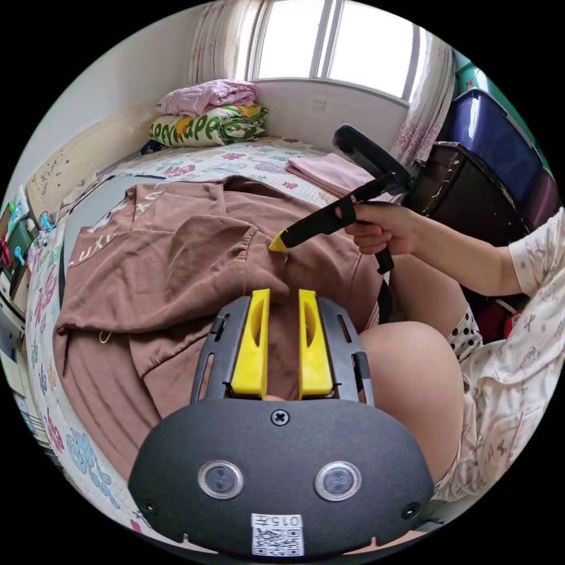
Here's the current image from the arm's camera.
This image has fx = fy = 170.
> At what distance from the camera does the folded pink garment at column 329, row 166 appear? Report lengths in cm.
about 72.8 cm
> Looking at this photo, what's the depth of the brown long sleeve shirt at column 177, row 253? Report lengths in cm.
about 30.3 cm
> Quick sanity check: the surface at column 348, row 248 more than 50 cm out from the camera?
no
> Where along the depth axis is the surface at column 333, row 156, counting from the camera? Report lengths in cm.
about 82.7 cm
